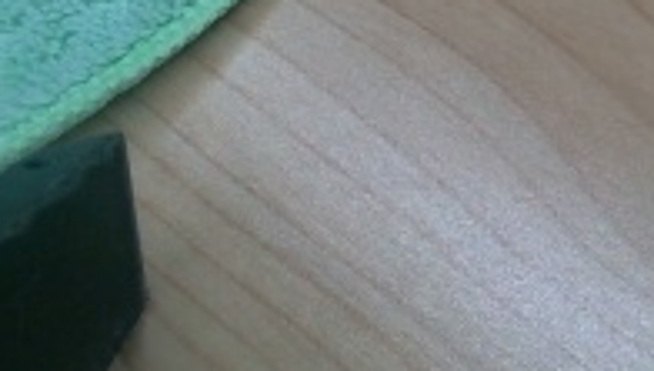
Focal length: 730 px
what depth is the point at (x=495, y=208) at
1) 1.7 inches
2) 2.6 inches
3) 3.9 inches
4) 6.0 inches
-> 3) 3.9 inches
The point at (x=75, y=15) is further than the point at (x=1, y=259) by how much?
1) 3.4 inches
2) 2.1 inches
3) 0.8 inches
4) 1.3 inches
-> 2) 2.1 inches
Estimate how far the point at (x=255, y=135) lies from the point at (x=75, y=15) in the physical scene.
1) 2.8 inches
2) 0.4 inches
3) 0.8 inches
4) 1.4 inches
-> 4) 1.4 inches
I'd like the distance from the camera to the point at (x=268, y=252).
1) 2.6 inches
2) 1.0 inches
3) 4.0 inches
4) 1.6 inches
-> 3) 4.0 inches
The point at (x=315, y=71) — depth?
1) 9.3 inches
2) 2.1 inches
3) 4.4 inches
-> 3) 4.4 inches
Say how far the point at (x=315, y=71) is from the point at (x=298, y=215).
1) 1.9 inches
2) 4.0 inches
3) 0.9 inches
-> 3) 0.9 inches
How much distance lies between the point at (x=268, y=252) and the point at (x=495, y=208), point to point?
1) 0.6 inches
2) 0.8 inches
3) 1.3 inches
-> 3) 1.3 inches
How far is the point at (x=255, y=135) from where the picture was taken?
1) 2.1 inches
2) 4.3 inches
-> 2) 4.3 inches
